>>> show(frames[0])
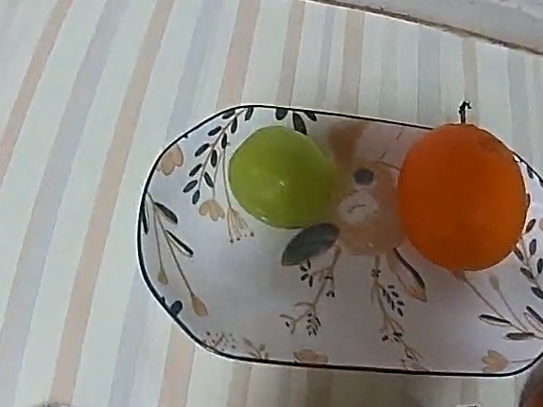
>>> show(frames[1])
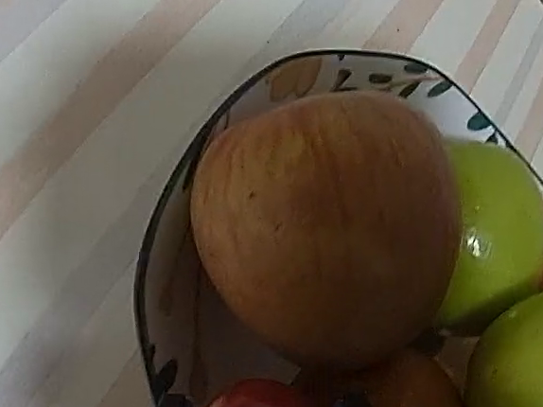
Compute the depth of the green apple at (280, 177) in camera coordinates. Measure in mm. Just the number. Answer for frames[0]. 305
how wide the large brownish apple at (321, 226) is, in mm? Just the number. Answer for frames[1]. 57
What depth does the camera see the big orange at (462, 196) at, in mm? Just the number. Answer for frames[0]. 292
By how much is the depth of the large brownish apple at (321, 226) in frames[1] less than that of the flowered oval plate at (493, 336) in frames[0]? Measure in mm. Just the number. 227
